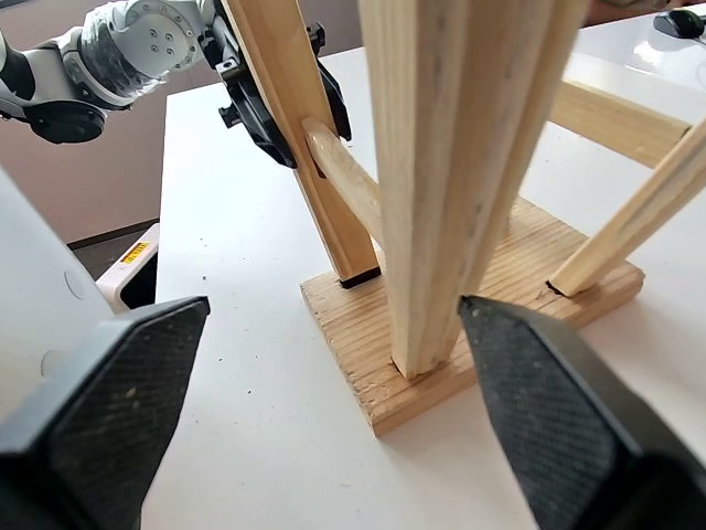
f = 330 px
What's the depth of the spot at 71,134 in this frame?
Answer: About 30.8 cm
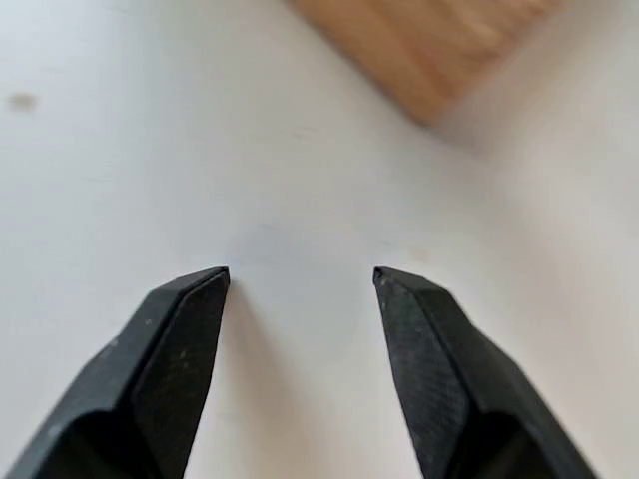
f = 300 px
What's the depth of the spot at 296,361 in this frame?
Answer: About 9.9 cm
